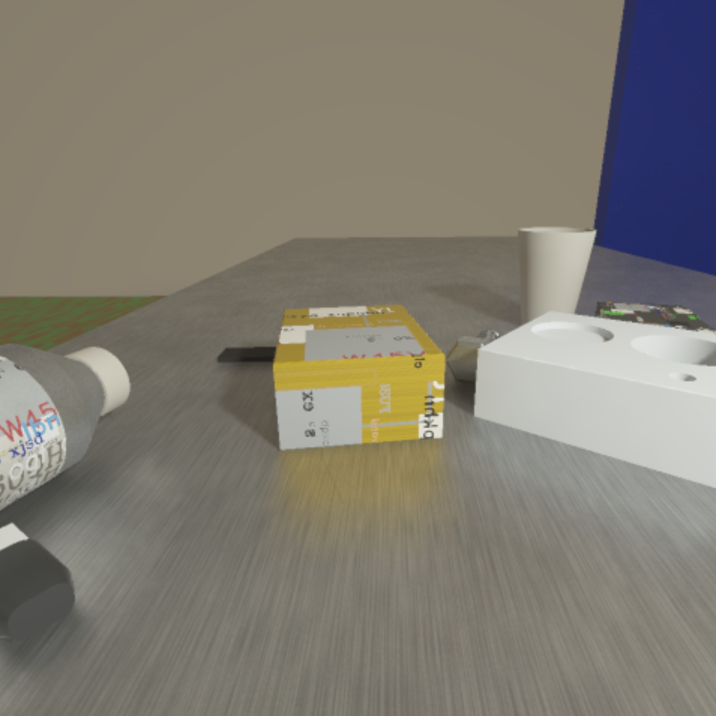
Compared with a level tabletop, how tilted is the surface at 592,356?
0 deg
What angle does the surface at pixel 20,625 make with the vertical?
0 deg
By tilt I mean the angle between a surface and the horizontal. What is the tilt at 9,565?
0 deg
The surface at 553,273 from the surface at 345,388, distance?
22 cm
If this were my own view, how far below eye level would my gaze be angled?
19 deg
